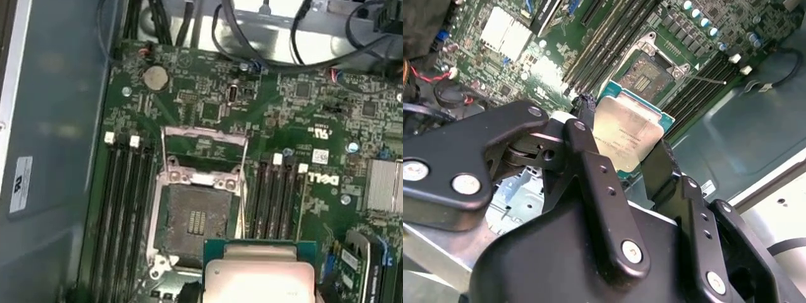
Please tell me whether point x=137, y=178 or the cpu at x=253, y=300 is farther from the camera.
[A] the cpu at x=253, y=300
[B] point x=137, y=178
B
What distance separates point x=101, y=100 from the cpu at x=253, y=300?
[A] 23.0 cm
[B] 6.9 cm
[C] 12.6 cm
A
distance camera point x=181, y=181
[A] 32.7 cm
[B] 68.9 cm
A
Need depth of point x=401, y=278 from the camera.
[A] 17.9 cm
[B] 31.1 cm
B
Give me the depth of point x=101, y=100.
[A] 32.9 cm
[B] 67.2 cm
A
